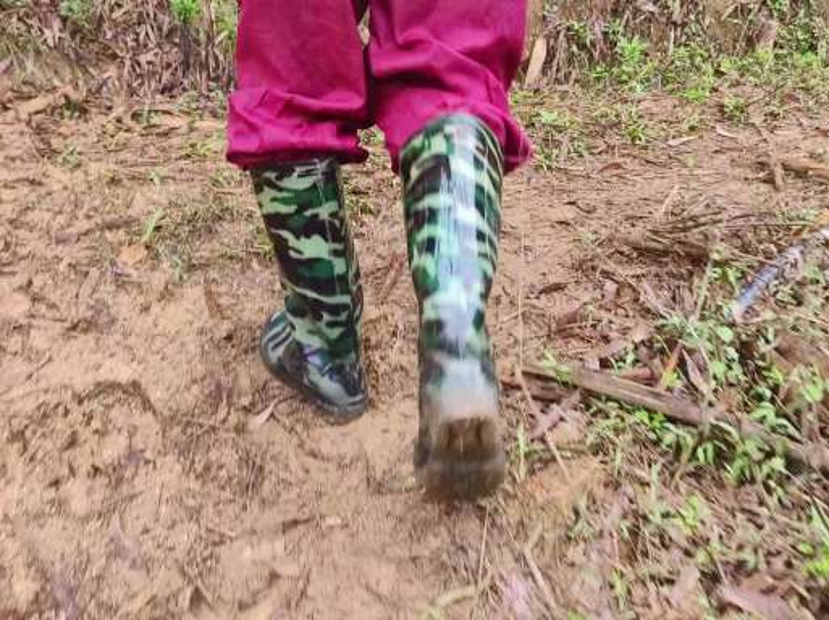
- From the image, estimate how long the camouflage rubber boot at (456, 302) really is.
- About 334 millimetres
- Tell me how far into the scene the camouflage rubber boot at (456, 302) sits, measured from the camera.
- About 905 millimetres
